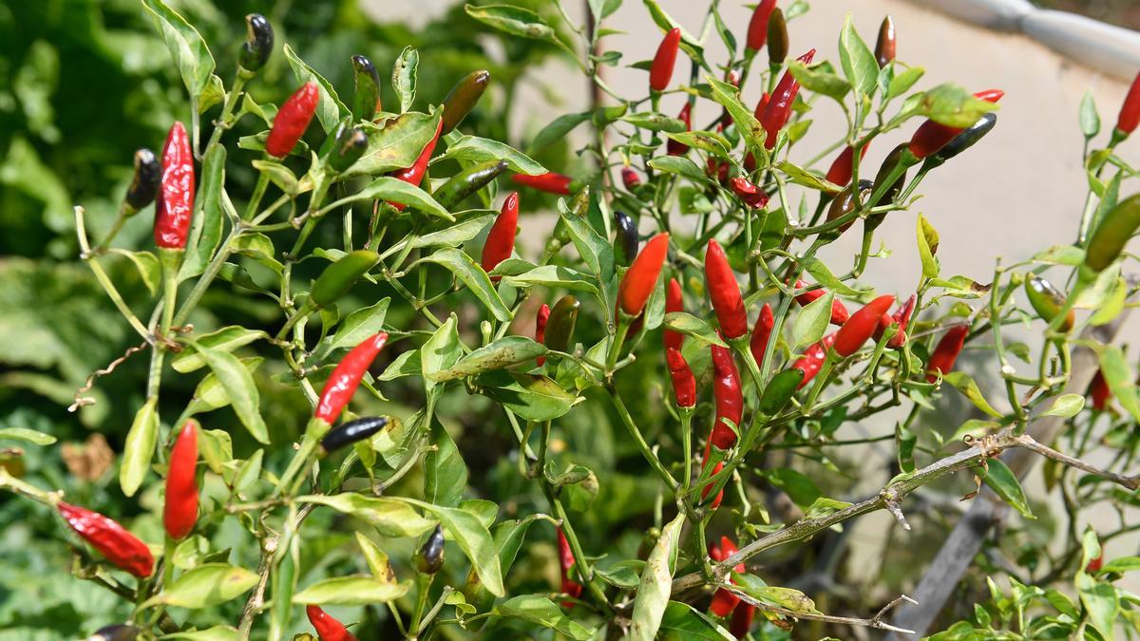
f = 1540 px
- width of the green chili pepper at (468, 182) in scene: 0.007 m
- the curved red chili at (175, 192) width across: 0.009 m
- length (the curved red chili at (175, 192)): 0.034 m
